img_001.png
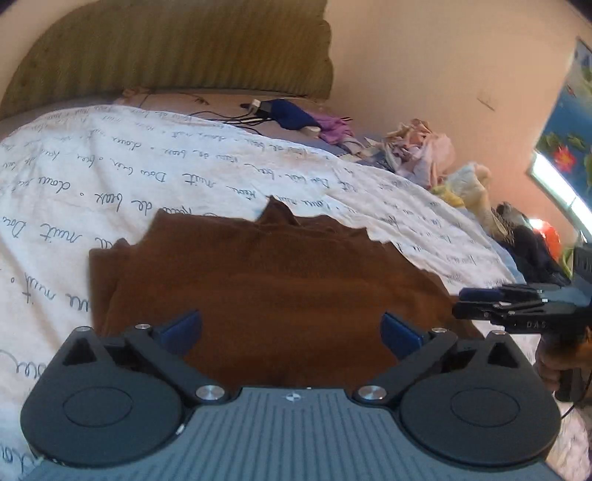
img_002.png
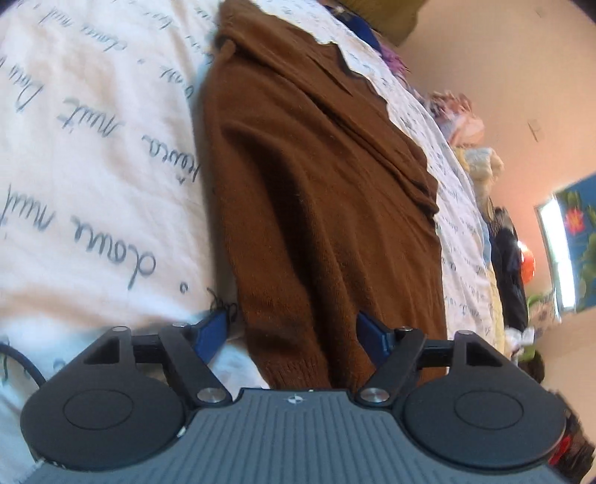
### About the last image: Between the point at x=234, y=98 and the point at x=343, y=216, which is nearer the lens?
The point at x=234, y=98.

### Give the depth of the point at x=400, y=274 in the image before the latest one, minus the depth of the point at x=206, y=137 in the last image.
18.9 cm.

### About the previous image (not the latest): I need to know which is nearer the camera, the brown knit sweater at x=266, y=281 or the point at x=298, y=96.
The brown knit sweater at x=266, y=281.

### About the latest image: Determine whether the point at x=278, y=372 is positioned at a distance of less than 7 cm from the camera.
No.

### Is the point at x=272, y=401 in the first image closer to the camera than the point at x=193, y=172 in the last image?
Yes.

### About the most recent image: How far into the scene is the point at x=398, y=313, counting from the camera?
25.1 cm.

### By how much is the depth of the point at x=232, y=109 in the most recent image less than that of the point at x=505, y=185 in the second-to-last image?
149.9 cm.

